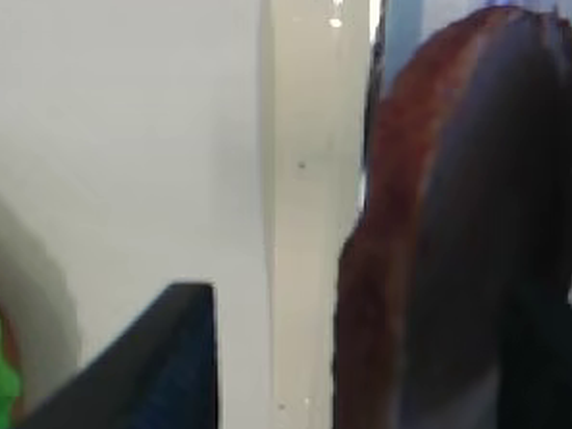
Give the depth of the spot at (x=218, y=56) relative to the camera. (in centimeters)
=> That's 20.8cm.
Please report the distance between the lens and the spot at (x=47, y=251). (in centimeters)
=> Roughly 22.8cm.
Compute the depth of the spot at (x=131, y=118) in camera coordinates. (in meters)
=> 0.215m from the camera.
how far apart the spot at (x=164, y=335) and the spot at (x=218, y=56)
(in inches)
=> Just about 4.5in.
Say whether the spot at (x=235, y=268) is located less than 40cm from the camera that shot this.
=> Yes
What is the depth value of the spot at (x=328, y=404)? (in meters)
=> About 0.230m.
